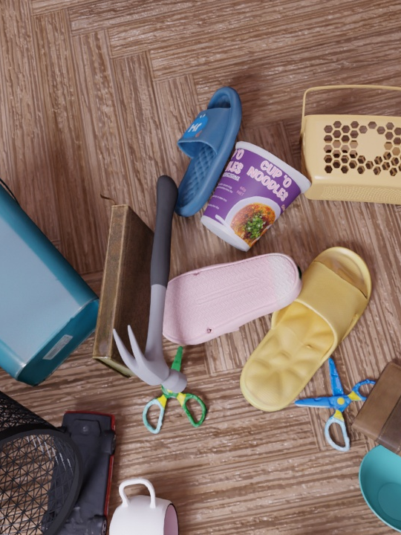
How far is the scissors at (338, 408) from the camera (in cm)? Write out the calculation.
Edges: (371, 379), (334, 449)
Real size across the line of sight: about 10.6 cm
Size in the image = sqrt((371 - 334)^2 + (449 - 379)^2) = 79 px
Focal length: about 680 px
Distance from the camera = focal length * real size / size in the image = 680 * 10.6 / 79 = 91.2 cm
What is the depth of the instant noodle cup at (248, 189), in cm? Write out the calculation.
Edges: (277, 157), (223, 240)
Real size across the line of sight: about 14.2 cm
Size in the image = sqrt((277 - 223)^2 + (240 - 157)^2) = 99 px
Distance from the camera = focal length * real size / size in the image = 680 * 14.2 / 99 = 97.5 cm
